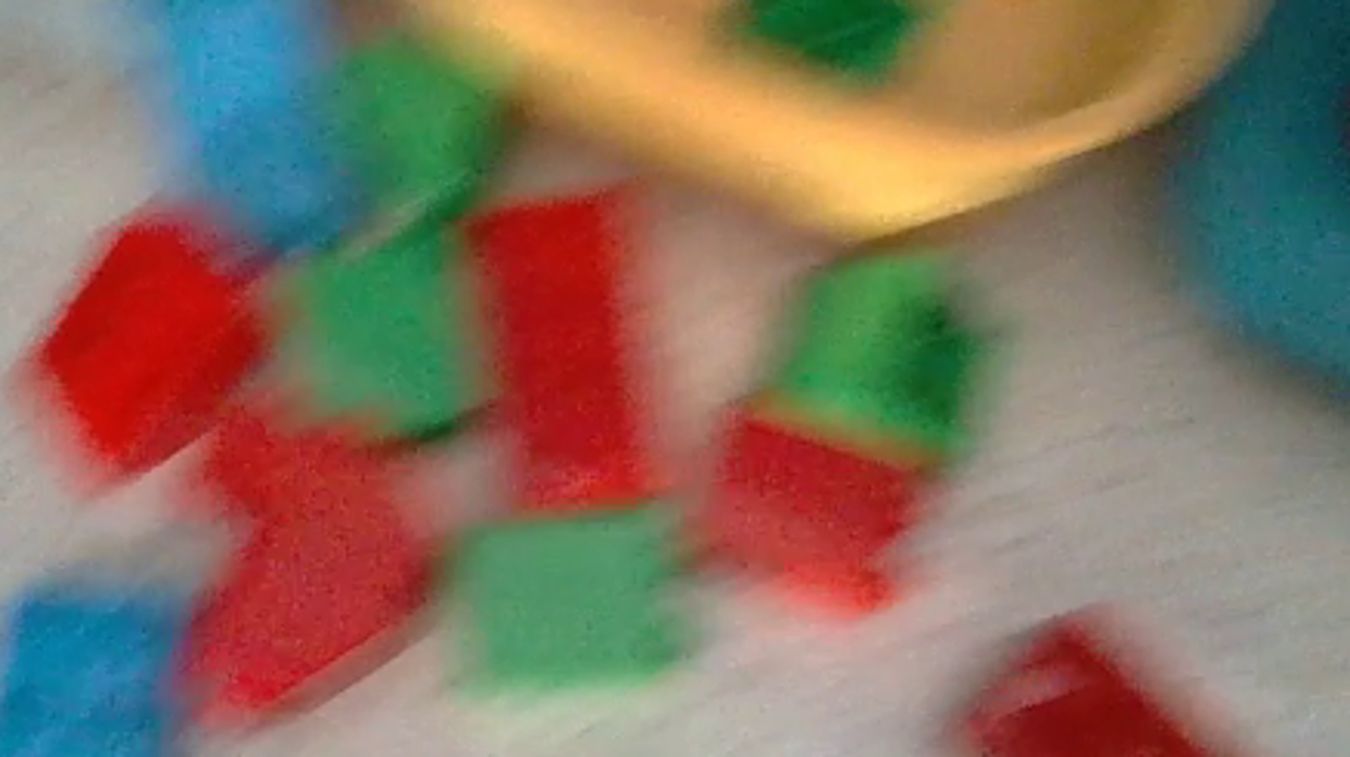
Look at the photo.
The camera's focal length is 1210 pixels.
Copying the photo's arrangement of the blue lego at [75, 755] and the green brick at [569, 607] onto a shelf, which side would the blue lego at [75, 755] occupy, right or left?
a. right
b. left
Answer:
b
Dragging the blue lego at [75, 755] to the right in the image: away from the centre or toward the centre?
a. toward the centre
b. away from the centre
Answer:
a
